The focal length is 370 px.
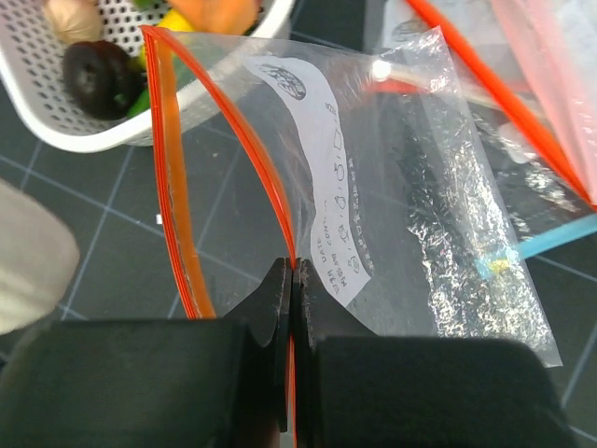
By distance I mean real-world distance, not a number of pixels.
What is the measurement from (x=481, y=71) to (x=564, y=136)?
0.252 ft

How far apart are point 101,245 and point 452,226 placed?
1.053ft

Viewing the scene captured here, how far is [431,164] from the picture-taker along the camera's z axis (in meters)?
0.293

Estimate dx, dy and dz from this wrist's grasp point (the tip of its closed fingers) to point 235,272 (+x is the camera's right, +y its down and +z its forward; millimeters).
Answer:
(-54, 25, 175)

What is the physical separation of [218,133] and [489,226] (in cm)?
24.2

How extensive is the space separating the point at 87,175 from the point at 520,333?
40.9 cm

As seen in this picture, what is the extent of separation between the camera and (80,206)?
0.359 m

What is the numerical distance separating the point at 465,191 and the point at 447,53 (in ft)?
0.366

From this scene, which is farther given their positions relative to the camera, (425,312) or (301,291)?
(425,312)

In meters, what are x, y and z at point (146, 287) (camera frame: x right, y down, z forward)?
(-0.143, 0.059, 0.341)

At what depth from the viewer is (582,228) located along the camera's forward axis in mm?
269

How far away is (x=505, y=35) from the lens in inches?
11.13

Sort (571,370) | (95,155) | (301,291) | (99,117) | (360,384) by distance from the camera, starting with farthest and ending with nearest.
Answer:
(95,155) → (99,117) → (571,370) → (301,291) → (360,384)

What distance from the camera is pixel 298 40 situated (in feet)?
1.065

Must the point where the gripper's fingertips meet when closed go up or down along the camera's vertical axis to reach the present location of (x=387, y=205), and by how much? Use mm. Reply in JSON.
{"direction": "up", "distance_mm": 33}

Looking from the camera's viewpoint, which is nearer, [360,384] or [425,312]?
[360,384]

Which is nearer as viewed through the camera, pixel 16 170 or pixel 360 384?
pixel 360 384

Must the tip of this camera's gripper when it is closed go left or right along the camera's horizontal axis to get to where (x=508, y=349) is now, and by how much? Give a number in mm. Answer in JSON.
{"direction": "right", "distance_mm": 22}

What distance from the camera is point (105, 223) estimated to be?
353 millimetres

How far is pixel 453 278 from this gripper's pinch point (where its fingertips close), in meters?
0.187

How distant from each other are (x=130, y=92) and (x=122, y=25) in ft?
0.291

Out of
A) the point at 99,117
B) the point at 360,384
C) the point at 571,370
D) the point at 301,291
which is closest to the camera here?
the point at 360,384

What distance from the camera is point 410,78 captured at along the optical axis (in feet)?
0.966

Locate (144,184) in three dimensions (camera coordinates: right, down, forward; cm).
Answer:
(-14.9, -3.7, 34.7)

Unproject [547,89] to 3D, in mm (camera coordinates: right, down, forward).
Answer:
(185, -100, 270)

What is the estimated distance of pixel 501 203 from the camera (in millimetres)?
278

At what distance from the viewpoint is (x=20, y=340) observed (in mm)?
367
